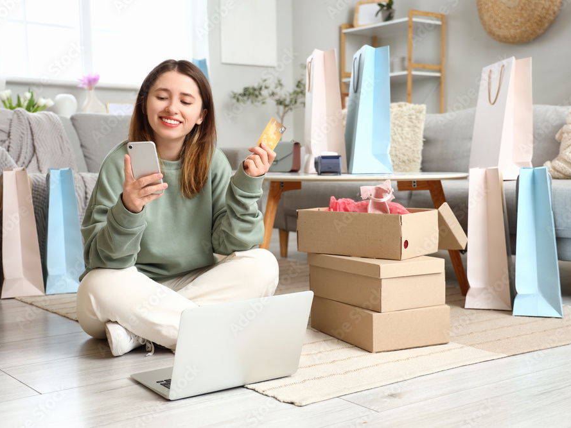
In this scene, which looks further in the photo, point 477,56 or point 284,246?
point 477,56

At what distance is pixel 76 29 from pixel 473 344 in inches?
153

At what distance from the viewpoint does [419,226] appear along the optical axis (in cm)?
153

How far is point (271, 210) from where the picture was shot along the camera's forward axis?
2.19m

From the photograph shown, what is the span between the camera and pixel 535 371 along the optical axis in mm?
1283

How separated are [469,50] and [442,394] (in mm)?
3618

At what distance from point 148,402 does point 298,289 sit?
3.68 ft

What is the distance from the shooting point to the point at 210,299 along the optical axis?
1458 millimetres

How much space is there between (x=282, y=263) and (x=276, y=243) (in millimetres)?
801

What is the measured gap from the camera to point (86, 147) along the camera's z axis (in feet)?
10.6

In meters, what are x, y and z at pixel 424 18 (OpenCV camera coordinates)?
(1.00, -1.41, 4.43)

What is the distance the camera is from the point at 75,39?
4.43 m

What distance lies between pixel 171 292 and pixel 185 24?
385 cm

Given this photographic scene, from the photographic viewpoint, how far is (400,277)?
1446 mm

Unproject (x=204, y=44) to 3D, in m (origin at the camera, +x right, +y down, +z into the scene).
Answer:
(-0.63, -1.33, 4.87)

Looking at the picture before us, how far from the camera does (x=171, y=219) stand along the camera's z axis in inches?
58.5

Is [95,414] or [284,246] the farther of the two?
[284,246]

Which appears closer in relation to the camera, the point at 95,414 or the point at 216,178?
the point at 95,414

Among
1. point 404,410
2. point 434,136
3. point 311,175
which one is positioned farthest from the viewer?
point 434,136

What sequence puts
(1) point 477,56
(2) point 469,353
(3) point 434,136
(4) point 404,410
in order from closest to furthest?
(4) point 404,410, (2) point 469,353, (3) point 434,136, (1) point 477,56

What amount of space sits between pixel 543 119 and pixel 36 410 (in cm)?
224

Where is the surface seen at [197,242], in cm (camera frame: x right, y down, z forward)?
(-21, 7, 152)

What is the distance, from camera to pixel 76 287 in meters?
2.25
